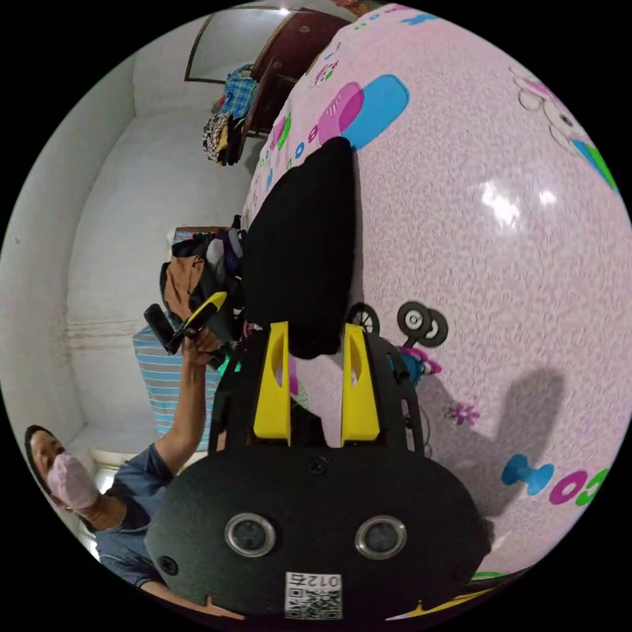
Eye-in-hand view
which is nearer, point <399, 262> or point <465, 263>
point <465, 263>
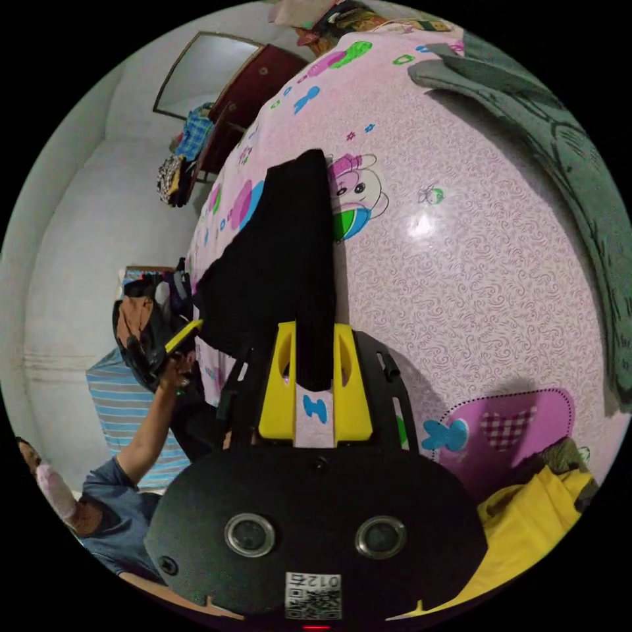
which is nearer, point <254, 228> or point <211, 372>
point <254, 228>
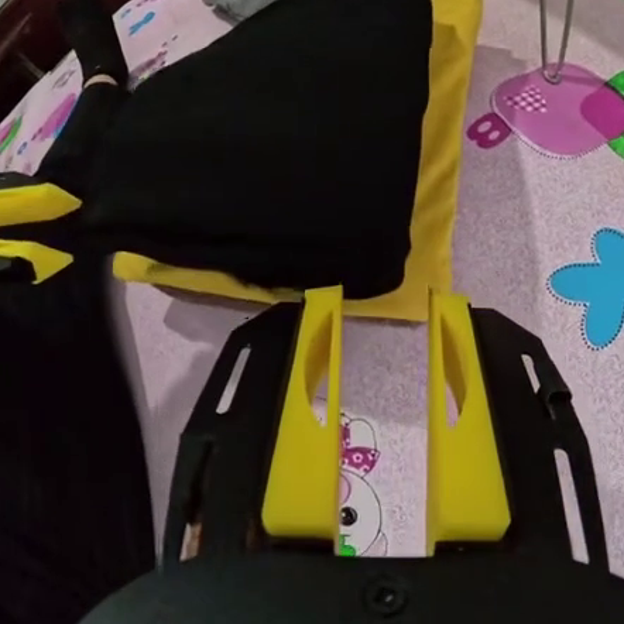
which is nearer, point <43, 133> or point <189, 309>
point <189, 309>
